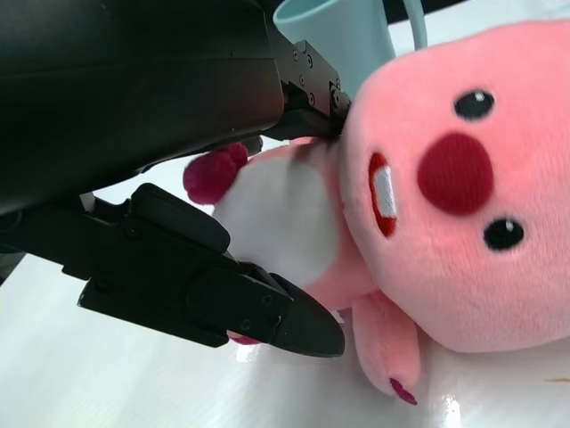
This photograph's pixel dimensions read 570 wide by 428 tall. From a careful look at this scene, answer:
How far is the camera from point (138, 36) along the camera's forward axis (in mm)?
62

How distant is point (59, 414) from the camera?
8.98 inches

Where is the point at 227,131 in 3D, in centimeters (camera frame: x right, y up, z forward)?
(-1.4, 1.8, 7.8)

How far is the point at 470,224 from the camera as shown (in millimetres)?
96

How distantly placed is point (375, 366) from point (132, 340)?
7.18 inches

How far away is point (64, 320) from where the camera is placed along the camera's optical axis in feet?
0.972

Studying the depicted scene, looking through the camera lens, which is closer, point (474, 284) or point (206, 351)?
point (474, 284)

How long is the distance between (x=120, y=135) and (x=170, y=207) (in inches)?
1.13

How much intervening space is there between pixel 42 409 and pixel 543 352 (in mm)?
297

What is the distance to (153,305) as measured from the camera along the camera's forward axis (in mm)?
86

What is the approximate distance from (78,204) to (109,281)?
0.060 ft

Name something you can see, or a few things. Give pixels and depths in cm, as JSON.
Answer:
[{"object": "doll", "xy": [445, 205], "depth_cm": 9.8}]

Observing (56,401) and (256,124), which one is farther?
(56,401)

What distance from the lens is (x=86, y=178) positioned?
0.063m

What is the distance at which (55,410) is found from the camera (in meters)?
0.231

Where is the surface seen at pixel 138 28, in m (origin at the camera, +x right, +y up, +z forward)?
(-0.027, 0.033, 0.062)

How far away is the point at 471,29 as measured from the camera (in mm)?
323

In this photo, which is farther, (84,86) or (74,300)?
(74,300)
